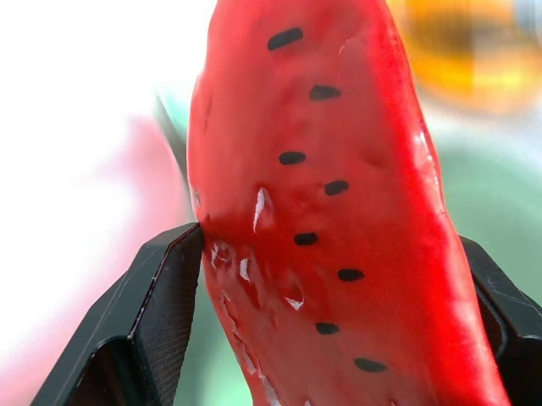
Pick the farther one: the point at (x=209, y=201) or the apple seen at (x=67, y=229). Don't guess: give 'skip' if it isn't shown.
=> skip
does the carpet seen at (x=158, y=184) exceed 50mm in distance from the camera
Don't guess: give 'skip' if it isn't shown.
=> skip
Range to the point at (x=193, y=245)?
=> 92mm
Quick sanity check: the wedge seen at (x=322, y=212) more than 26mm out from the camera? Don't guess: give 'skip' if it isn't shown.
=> Yes
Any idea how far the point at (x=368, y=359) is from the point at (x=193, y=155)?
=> 72mm
